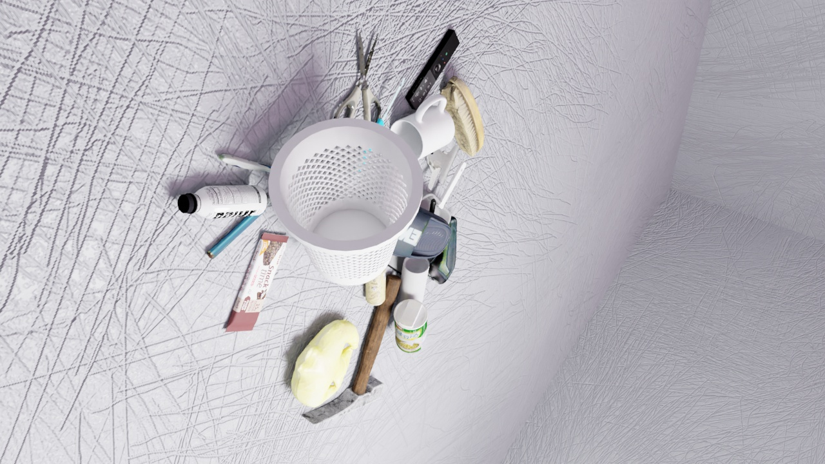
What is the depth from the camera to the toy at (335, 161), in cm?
88.9
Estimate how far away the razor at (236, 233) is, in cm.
80.7
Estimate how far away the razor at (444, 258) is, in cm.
129.0
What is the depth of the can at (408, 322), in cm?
121.0
